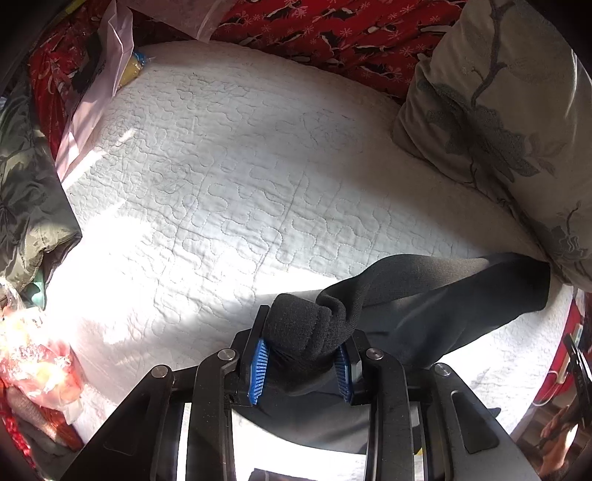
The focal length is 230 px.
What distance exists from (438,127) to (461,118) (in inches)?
1.47

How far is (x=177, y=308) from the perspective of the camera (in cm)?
27.0

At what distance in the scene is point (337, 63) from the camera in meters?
0.273

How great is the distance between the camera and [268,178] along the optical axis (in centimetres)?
28.8

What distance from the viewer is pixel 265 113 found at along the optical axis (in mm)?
293

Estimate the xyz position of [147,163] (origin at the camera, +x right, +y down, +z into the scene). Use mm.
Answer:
(-230, -135, 277)

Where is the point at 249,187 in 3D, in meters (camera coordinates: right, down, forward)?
(-0.062, -0.084, 0.288)

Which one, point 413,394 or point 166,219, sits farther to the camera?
point 166,219

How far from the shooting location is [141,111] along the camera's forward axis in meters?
0.269

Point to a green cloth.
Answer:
(26,184)

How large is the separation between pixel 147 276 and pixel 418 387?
33.2 centimetres

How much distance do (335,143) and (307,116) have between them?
61mm

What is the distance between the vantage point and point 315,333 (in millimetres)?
97

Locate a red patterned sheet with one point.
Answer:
[333, 29]

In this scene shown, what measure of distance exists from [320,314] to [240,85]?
0.372m

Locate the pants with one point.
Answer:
(425, 296)

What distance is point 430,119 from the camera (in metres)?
0.215

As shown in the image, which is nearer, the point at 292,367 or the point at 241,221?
the point at 292,367

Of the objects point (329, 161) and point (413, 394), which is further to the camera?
point (329, 161)

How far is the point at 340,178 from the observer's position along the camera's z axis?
28.5 cm

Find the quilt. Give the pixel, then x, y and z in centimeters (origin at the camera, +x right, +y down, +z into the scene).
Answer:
[221,184], at (-10.2, -9.1, 29.0)
